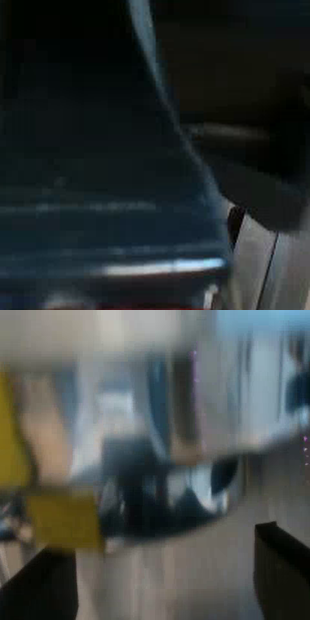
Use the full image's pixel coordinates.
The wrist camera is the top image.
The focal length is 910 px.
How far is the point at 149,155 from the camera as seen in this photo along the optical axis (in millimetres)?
94

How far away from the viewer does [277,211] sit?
0.19 meters

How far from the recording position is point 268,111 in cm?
18.4

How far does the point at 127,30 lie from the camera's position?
0.358ft

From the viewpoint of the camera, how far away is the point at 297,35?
0.562 feet

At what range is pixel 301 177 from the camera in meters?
0.18

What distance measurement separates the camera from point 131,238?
0.09 meters

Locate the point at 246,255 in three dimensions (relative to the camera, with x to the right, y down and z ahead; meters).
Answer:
(0.028, 0.031, 0.285)

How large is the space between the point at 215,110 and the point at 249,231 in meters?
0.11

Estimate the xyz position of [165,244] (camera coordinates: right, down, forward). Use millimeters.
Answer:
(1, 8, 84)

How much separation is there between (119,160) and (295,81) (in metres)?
0.09

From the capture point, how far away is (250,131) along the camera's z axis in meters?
0.19

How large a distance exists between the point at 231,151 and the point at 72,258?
0.12 meters

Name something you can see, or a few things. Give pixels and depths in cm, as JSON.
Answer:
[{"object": "handle", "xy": [92, 168], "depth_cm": 9.1}]
